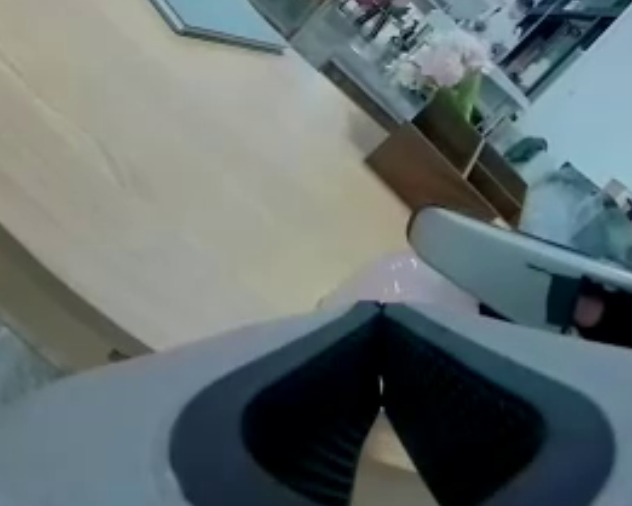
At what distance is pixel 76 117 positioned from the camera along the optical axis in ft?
0.540

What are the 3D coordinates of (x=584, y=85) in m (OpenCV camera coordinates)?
(2.590, -1.440, 2.653)

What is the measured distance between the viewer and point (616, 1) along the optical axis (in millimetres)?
2701

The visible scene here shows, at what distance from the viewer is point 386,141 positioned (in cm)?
39.3

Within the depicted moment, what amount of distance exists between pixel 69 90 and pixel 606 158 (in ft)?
9.976

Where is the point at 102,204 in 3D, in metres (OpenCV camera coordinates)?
(-0.095, -0.016, 0.156)

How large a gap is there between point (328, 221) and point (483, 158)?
32.3 cm

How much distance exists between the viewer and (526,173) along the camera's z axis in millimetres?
2628

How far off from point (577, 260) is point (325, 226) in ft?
0.580

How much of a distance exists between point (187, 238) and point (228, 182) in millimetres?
57

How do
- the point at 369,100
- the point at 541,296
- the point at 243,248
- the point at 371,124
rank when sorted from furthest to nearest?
the point at 369,100
the point at 371,124
the point at 243,248
the point at 541,296

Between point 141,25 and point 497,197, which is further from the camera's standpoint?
point 497,197

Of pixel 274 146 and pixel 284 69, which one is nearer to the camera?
pixel 274 146

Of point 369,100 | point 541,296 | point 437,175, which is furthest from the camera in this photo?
point 369,100

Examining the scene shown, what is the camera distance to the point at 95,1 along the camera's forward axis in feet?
0.701

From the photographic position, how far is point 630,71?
217.1 cm

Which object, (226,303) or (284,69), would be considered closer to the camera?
(226,303)

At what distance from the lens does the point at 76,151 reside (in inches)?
6.18

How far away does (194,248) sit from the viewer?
0.596 ft

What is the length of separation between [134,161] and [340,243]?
15.0cm

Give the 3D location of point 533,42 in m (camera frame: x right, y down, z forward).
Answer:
(3.124, -2.837, 3.981)

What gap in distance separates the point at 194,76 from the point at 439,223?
0.221 metres

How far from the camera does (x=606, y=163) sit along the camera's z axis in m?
2.115
